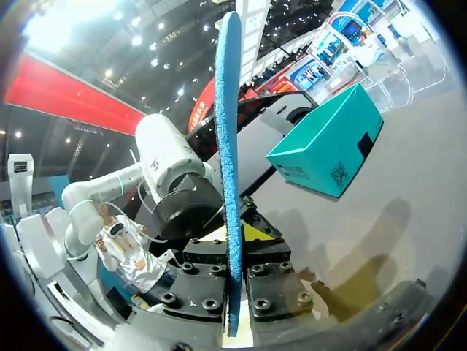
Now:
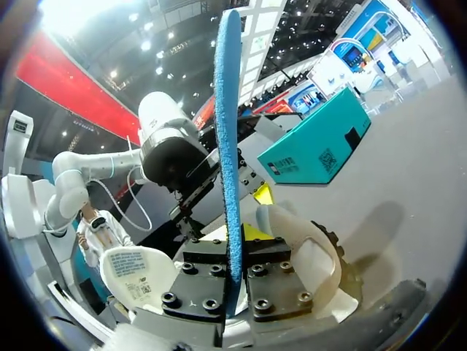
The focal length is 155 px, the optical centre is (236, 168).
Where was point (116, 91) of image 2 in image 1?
[114, 89]
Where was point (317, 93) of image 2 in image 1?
[319, 69]
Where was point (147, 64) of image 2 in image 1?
[141, 58]
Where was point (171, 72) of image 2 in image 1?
[167, 61]
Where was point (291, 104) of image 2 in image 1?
[293, 81]
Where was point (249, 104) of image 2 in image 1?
[251, 83]
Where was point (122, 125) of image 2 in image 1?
[125, 121]
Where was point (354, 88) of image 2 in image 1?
[356, 61]
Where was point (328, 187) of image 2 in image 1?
[339, 201]
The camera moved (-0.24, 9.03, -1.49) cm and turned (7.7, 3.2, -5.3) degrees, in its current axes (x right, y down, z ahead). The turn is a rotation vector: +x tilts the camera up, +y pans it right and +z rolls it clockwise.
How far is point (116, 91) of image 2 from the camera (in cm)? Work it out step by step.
In image 1: (114, 89)
Lens distortion: too large to triangulate
Depth by eye: about 370.5 cm
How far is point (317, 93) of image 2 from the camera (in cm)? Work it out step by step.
In image 1: (319, 69)
Lens distortion: too large to triangulate
Depth by eye: about 611.7 cm
